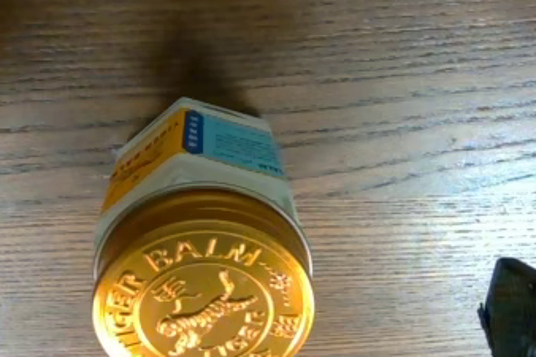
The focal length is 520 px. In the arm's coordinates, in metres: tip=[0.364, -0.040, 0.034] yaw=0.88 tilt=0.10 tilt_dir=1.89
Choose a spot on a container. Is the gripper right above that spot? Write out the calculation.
Container: at (202, 310)
Going straight down, the gripper lands at: (238, 289)
Error right in the picture ≈ -0.007 m
Error up in the picture ≈ 0.002 m
Picture right, in the arm's axes = (cos(yaw), sin(yaw)) = (cos(0.88), sin(0.88)) = (0.637, 0.771)
Picture up, in the arm's axes = (-sin(yaw), cos(yaw)) = (-0.771, 0.637)
Move = error right × picture right + error up × picture up = -0.007 × (0.637, 0.771) + 0.002 × (-0.771, 0.637) = (-0.006, -0.004) m
Goal = tip + move = (0.364, -0.040) + (-0.006, -0.004) = (0.358, -0.044) m
Length of the move = √((-0.006)² + (-0.004)²) = 0.007 m
Lined up (within 0.02 m)? 0.007 < 0.02, so yes
